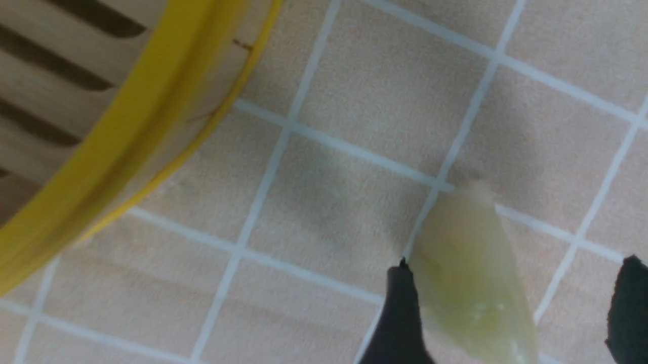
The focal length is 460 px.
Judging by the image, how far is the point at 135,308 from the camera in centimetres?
13.9

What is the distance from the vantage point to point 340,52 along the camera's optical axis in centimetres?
13.0

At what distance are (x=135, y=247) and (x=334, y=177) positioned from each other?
6.2 cm

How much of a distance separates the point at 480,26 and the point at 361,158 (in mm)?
50

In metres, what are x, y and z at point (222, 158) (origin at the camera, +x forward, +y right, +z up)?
(0.133, -0.032, 0.009)

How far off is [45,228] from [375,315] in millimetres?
99

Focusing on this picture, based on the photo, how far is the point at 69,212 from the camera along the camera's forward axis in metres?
0.073

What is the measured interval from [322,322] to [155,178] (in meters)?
0.066

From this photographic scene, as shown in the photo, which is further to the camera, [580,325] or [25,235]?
[580,325]

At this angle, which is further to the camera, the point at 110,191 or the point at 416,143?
the point at 416,143

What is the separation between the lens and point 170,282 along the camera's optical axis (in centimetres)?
13.9

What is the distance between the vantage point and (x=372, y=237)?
0.141m

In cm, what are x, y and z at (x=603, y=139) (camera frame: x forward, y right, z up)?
(14.0, 8.2, 1.6)

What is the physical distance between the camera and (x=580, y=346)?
0.152 meters

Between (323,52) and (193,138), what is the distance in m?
0.044

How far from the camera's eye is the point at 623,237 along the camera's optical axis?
0.478ft

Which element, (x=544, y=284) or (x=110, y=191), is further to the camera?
(x=544, y=284)

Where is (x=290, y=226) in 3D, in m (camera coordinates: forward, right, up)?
(0.138, -0.013, -0.011)

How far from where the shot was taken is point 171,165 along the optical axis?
0.131 metres

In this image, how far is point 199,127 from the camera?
12.6 cm
